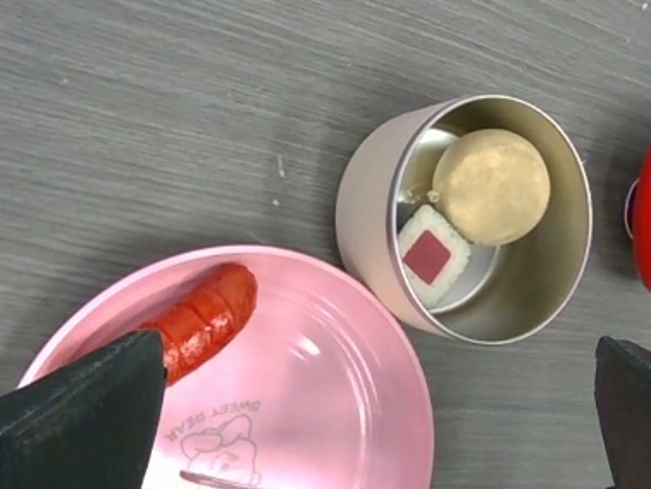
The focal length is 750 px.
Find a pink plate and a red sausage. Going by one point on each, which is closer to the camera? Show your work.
Pink plate: at (300, 415), depth ≈ 36.1 cm
Red sausage: at (204, 321), depth ≈ 31.1 cm
Depths: 31.1 < 36.1
Answer: red sausage
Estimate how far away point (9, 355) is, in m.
0.301
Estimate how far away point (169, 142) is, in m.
0.329
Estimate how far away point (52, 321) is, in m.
0.309
